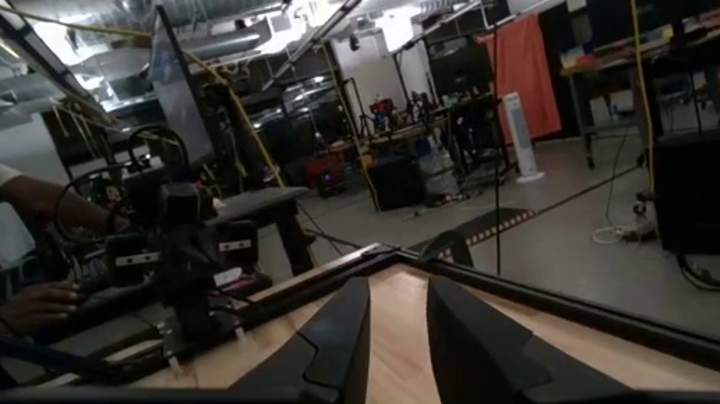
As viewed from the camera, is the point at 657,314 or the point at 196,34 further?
the point at 196,34

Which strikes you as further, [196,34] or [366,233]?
[196,34]

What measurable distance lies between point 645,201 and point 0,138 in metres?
6.115

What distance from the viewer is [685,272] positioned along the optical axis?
1.931 metres

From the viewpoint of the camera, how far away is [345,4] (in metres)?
5.145

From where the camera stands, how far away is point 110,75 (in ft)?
17.583

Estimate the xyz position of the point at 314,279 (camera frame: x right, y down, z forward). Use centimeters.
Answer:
(-8.4, 14.3, 83.4)

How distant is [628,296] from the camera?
1958mm

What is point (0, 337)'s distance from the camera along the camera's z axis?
1.983 ft

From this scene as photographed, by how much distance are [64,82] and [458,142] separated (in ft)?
12.439

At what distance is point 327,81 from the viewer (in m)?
5.902

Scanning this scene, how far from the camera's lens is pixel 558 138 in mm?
5223

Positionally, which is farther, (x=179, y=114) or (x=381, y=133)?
(x=381, y=133)

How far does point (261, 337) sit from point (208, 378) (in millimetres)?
104

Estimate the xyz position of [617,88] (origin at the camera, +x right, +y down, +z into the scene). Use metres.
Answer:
(2.161, -0.953, 3.868)

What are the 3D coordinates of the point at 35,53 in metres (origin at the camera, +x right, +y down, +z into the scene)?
(-2.340, -1.071, 3.250)

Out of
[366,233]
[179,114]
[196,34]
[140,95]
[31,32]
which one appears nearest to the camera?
[179,114]

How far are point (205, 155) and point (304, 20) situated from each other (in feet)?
16.259

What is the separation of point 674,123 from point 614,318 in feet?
10.844

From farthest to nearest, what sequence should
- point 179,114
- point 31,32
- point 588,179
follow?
point 588,179 > point 31,32 > point 179,114

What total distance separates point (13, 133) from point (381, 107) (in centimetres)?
421.0

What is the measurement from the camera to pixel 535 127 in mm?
5178

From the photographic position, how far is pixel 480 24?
18.901ft
